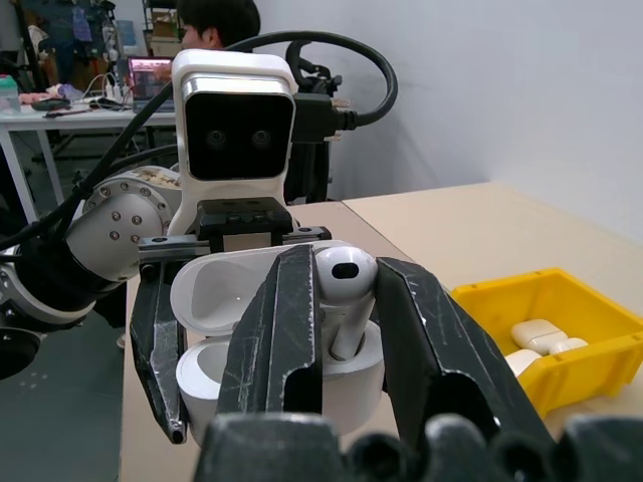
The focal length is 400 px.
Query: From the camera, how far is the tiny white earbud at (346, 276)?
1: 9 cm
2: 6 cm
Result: 1: 9 cm
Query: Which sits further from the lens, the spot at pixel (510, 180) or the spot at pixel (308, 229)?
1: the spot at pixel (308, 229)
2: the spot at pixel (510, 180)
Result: 2: the spot at pixel (510, 180)
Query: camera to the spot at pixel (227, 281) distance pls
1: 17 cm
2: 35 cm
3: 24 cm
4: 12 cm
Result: 4: 12 cm
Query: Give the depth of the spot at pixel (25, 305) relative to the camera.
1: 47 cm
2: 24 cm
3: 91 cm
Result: 2: 24 cm
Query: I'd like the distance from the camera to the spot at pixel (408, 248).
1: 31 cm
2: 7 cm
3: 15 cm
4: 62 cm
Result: 4: 62 cm
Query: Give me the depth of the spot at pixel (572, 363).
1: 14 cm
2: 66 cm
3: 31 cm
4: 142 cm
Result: 3: 31 cm
